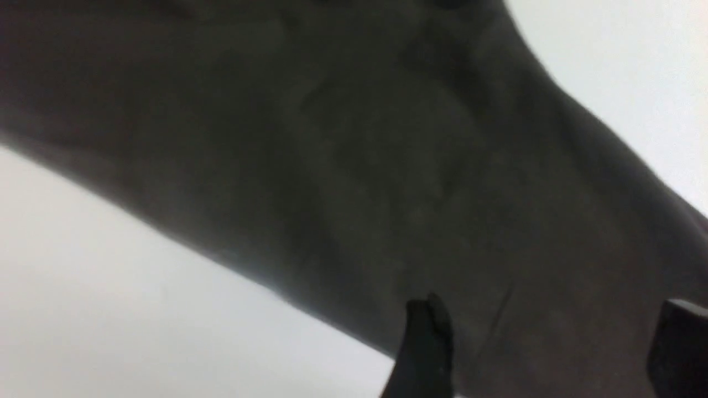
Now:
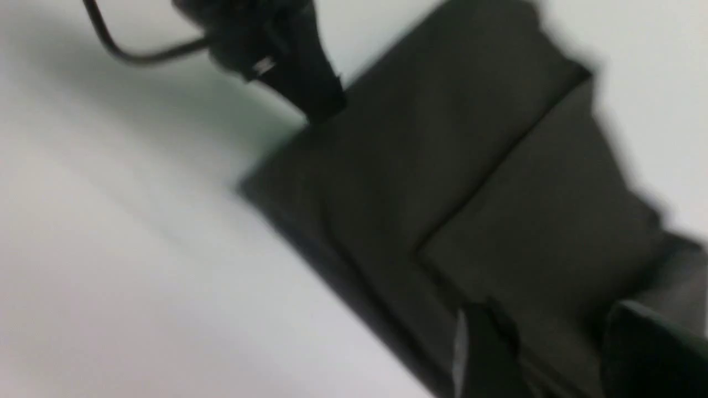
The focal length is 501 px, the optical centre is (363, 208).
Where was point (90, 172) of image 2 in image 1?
out of view
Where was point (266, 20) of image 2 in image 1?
moved
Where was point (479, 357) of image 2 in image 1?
on the gripper
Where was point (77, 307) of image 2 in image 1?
out of view
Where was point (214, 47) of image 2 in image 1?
moved
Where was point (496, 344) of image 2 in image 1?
on the gripper
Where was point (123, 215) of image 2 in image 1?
out of view
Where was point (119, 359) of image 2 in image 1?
out of view
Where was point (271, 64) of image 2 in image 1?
moved
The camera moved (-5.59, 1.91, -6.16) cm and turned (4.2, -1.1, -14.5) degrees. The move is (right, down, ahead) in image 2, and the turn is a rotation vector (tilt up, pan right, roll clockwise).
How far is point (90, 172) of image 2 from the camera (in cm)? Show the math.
Match in image 1: out of view, so can't triangulate
Estimated depth ~ 35.6 cm
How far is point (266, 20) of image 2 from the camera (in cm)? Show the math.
Match in image 1: it moved, so can't triangulate
Estimated depth ~ 23.3 cm
